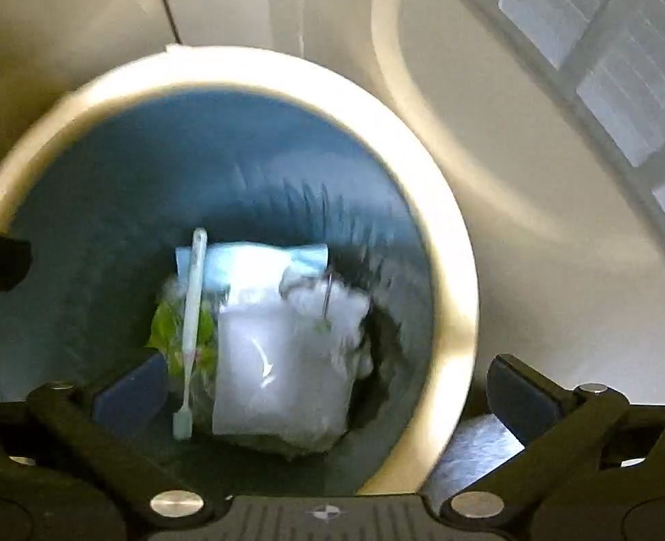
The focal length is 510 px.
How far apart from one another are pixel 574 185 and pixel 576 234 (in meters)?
0.03

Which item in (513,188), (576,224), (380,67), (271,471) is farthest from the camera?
(271,471)

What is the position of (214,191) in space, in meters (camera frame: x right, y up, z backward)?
(-0.090, 0.060, -0.380)

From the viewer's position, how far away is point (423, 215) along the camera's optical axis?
22.3 cm

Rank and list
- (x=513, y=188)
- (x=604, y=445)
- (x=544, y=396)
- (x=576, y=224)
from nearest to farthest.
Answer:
1. (x=604, y=445)
2. (x=544, y=396)
3. (x=576, y=224)
4. (x=513, y=188)

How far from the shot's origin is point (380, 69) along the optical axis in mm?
286

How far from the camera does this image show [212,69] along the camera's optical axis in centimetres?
25.8

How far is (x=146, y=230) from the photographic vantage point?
14.96 inches

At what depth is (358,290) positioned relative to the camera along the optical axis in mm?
418

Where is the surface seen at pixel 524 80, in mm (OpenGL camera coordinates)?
(76, 74, -182)

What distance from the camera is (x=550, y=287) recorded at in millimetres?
251

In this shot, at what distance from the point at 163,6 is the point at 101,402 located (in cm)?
26.0

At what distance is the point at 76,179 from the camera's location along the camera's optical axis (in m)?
0.28

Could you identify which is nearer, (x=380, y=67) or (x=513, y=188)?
(x=513, y=188)

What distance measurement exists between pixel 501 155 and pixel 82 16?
0.778 feet

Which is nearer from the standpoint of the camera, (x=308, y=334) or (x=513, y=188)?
(x=513, y=188)

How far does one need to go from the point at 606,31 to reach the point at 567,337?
17.8 centimetres

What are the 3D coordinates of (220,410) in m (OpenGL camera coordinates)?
(-0.089, -0.112, -0.393)

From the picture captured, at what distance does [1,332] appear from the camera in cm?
24.0

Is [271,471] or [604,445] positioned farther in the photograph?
[271,471]

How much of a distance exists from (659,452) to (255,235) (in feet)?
1.29

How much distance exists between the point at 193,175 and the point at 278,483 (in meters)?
0.24

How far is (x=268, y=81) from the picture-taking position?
0.841ft
